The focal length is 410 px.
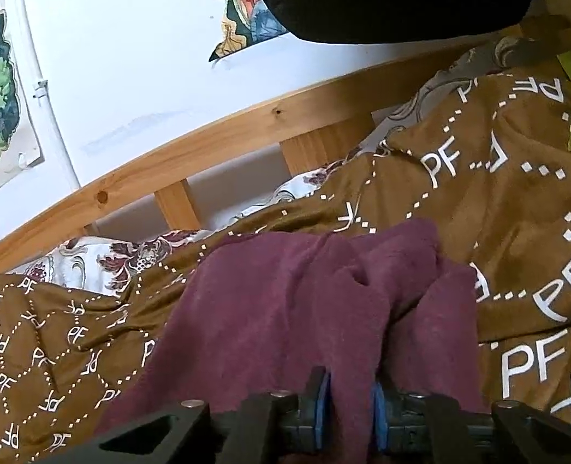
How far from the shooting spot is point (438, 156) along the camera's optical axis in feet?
0.889

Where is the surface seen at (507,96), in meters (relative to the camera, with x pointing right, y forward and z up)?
(0.127, 0.206, 0.084)

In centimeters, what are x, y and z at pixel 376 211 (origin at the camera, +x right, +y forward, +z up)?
(6.9, 30.5, 1.6)

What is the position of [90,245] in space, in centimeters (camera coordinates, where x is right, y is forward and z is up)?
(-30.4, 58.4, -1.4)

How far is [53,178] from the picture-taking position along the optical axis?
65.2cm

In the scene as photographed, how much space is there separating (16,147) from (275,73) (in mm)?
507

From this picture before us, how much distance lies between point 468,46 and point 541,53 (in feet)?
0.539

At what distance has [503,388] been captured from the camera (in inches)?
5.52

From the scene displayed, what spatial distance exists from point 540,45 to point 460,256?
254mm

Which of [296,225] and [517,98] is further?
[296,225]

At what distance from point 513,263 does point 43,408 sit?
45.5cm

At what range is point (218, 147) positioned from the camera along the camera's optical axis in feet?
1.733

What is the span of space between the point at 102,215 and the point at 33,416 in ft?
1.049

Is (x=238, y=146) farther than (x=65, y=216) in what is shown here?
No

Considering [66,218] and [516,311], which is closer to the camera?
[516,311]

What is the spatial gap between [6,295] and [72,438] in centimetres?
30.4

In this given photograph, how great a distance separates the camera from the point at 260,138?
0.516 metres

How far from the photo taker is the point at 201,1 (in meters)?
0.529

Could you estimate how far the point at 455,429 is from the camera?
69 millimetres

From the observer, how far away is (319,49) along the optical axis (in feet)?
1.741

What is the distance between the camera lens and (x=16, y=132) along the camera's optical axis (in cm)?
63.1

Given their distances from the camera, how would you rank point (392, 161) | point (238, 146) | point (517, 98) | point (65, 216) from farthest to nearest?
point (65, 216)
point (238, 146)
point (392, 161)
point (517, 98)

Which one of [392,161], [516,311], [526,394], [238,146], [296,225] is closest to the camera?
[526,394]
